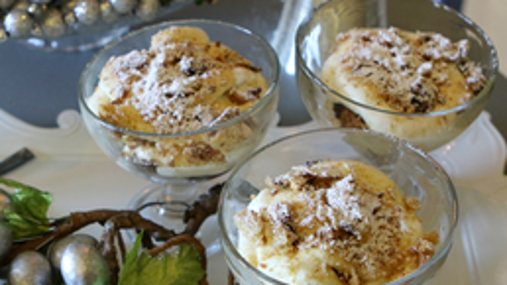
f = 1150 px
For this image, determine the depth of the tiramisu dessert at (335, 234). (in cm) approx. 49.6 cm
